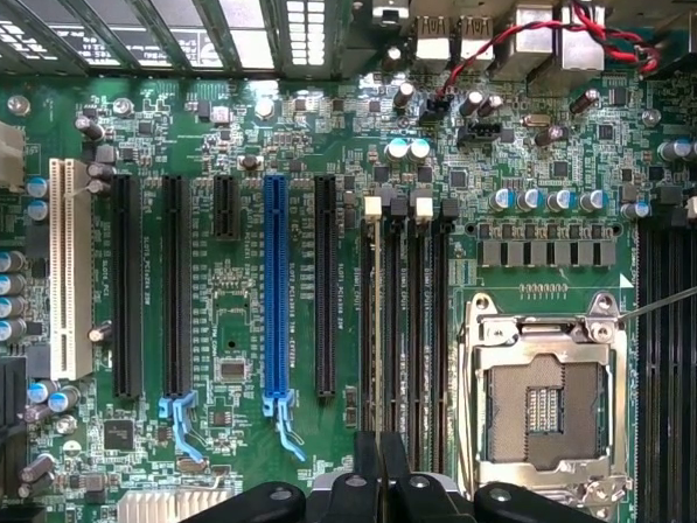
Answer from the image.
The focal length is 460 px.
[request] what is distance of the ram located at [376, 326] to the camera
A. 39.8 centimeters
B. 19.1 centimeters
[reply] B.
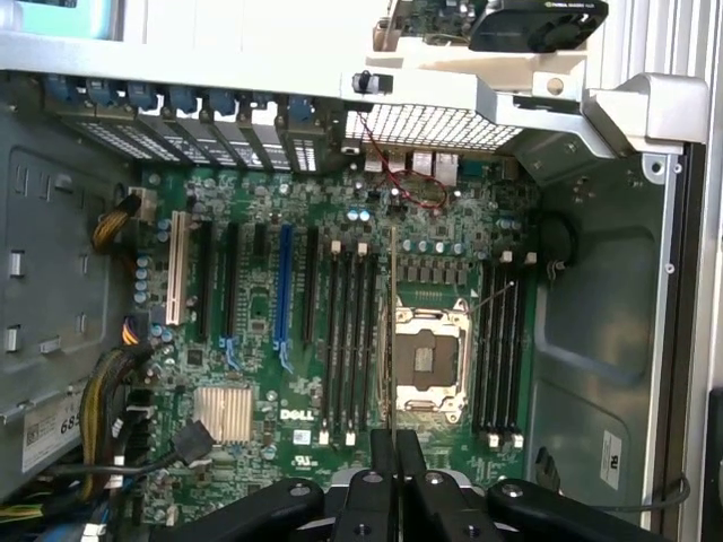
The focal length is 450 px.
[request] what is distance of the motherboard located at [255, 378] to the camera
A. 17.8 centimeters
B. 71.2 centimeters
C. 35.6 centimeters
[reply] C.
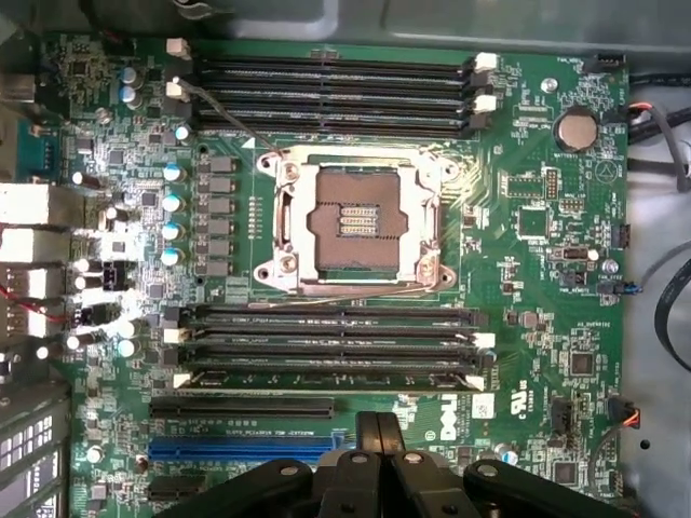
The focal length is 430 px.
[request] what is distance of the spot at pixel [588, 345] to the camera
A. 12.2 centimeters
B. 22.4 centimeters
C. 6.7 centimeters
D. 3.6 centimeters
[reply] B.
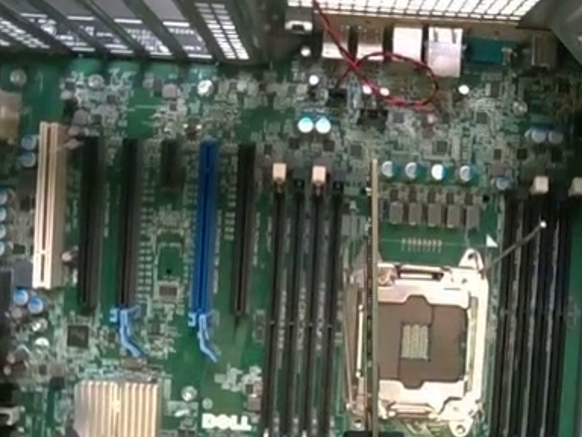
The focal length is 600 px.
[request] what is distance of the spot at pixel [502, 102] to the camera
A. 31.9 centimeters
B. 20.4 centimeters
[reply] A.
